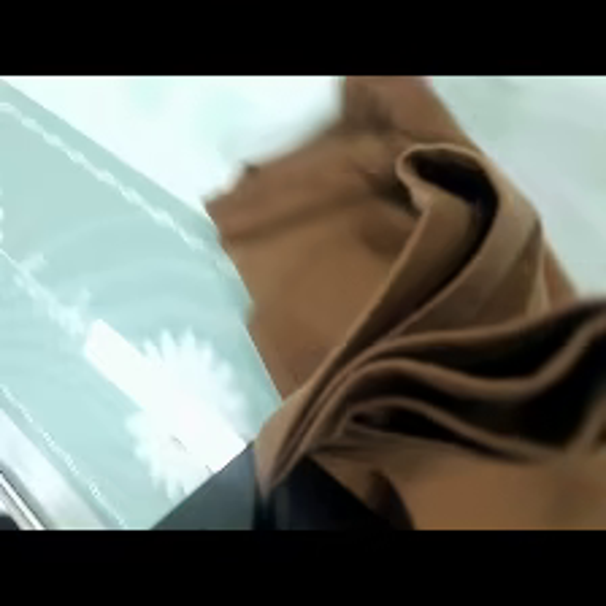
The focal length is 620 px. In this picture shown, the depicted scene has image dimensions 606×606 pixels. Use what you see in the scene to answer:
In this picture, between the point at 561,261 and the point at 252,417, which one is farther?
the point at 252,417

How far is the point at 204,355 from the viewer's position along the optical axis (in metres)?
0.443

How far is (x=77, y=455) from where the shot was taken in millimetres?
533

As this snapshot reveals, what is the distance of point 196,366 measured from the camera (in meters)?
0.449

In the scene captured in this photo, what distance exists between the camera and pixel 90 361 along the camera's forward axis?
1.675 ft

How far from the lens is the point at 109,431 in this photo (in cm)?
50.6

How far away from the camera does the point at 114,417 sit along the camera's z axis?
1.641ft

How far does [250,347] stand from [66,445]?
0.220 meters

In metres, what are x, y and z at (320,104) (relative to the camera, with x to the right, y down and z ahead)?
(0.034, -0.139, 0.371)

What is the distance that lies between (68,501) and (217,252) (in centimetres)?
27.2

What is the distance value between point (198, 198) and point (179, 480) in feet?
0.682

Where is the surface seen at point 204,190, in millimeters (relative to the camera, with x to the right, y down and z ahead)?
(-41, -102, 431)

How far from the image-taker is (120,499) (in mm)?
505

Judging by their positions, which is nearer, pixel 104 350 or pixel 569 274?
pixel 569 274

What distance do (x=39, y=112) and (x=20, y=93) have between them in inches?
1.31

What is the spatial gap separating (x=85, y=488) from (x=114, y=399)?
0.298 ft

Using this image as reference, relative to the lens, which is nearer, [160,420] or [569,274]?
[569,274]

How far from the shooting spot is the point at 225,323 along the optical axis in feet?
1.411

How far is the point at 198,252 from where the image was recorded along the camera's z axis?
438 millimetres

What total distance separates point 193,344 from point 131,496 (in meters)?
0.143

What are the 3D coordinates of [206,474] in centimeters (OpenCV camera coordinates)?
(-4.1, 10.1, 45.2)
